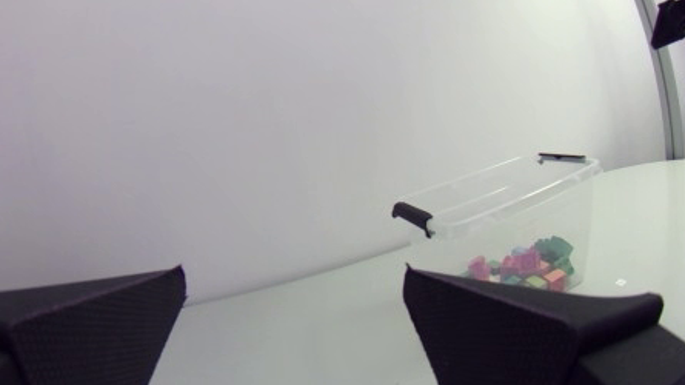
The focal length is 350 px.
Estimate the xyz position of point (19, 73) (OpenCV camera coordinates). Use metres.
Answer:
(-0.811, -0.310, 0.563)

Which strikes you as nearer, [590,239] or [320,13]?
[590,239]

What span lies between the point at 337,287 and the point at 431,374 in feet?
1.102

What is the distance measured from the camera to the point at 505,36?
0.784 m

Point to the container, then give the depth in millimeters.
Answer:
[508,190], 547 millimeters

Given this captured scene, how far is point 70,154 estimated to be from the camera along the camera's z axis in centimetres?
63.4

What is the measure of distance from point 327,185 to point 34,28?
2.823ft

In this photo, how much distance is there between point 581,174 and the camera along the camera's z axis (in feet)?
1.229

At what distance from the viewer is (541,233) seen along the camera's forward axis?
38.3 centimetres

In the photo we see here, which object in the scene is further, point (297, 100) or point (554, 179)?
point (297, 100)

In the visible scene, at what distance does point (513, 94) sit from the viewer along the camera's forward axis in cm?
81.4

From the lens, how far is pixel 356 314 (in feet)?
1.845

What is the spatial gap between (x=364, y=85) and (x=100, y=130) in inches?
23.86

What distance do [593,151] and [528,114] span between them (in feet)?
1.024

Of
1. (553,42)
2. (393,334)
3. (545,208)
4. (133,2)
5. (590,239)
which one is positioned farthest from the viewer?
(553,42)

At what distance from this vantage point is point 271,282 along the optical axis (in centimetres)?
77.0

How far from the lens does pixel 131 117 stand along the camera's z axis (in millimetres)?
653

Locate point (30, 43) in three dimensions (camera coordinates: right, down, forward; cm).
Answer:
(-77.4, -38.3, 55.5)
